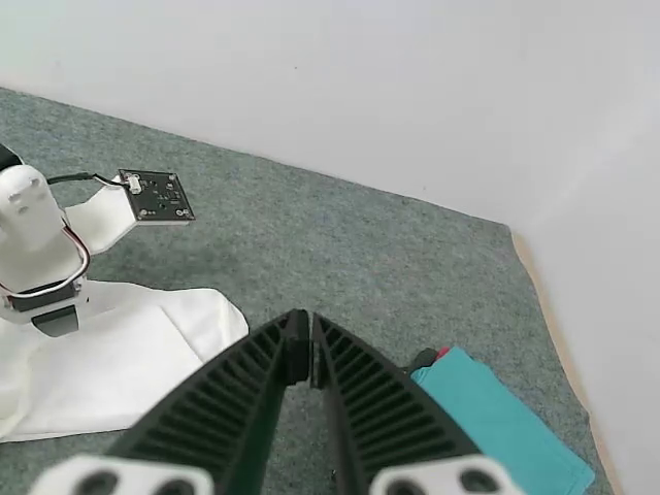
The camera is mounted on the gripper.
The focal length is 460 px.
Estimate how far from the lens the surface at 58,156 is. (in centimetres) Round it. Its depth is about 47 centimetres.
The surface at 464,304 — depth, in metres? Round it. 0.58 metres, roughly.
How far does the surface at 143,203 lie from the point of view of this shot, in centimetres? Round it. The depth is 29 centimetres.
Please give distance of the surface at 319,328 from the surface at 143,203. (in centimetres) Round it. I get 20 centimetres.
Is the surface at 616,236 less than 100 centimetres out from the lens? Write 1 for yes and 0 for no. 1
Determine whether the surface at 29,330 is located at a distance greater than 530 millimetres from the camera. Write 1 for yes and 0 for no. 0
